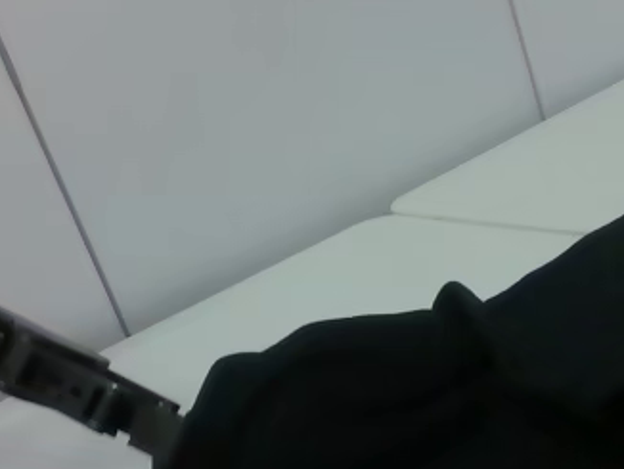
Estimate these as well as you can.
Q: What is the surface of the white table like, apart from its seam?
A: Plain and smooth
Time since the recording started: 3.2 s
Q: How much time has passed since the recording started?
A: 3.2 s
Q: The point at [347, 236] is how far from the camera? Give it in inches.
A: 33.7
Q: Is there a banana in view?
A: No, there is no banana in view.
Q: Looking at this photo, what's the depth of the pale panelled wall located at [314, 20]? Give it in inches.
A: 34.3
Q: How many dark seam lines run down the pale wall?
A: Two dark seam lines run down the wall.
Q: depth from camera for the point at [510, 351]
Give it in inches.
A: 21.5
